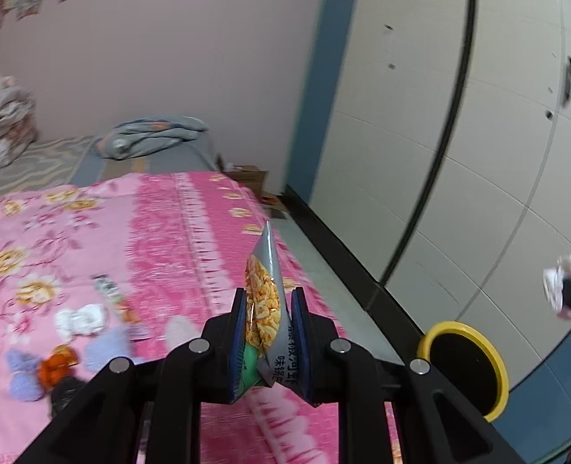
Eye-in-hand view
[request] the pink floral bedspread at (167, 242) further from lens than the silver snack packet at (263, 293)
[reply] Yes
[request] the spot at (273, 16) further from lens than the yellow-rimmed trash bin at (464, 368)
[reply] Yes
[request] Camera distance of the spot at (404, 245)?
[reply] About 101.6 centimetres
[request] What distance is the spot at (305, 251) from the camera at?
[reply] About 161.1 centimetres
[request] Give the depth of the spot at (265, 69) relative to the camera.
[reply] About 146.3 centimetres
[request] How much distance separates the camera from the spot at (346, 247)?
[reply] About 137.1 centimetres
